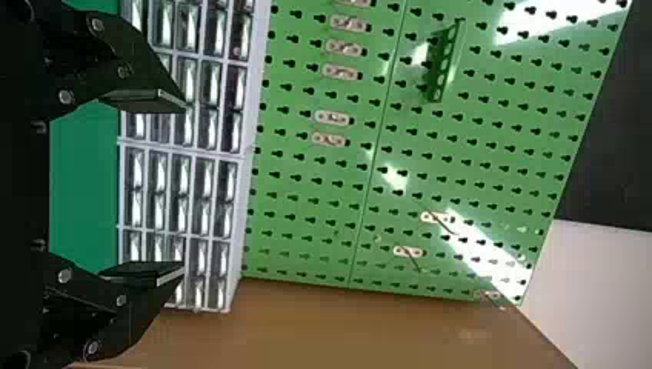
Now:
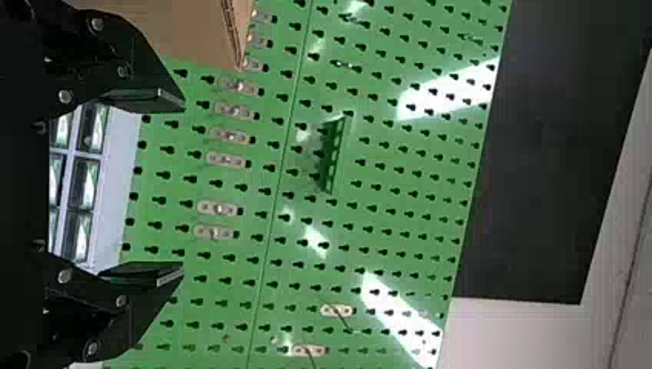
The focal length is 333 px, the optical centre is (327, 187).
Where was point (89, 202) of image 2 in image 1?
[240, 103]
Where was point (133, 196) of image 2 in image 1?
[261, 106]
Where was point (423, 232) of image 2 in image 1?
[530, 148]
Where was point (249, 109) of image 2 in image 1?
[362, 21]
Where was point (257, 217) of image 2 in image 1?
[367, 127]
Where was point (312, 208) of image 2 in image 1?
[418, 119]
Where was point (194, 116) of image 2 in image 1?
[312, 30]
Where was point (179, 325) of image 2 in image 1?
[299, 219]
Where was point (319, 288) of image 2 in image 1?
[420, 196]
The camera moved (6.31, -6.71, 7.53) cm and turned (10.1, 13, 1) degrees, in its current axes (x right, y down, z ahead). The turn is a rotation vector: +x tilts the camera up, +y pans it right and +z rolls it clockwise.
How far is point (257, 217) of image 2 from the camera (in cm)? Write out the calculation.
Same point in image 1: (367, 127)
Lens distortion: small
Corrected for the turn = (367, 127) rotated by (-10.1, -13, -1) degrees = (290, 187)
Shift in x = 290 - 257 = 33 px
Pixels from centre = 290 - 327 = -37 px
Depth = (focal length * move right - pixels from centre * move ahead) / shift = (333 * 6.31 - (-37) * 7.53) / 33 = (2101.23 - (-278.61)) / 33 = 2379.84 / 33 = 72.1 cm
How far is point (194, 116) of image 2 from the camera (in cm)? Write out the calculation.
Same point in image 1: (312, 30)
Lens distortion: small
Corrected for the turn = (312, 30) rotated by (-10.1, -13, -1) degrees = (235, 94)
Shift in x = 235 - 194 = 41 px
Pixels from centre = 235 - 327 = -92 px
Depth = (focal length * move right - pixels from centre * move ahead) / shift = (333 * 6.31 - (-92) * 7.53) / 41 = (2101.23 - (-692.76)) / 41 = 2793.99 / 41 = 68.1 cm
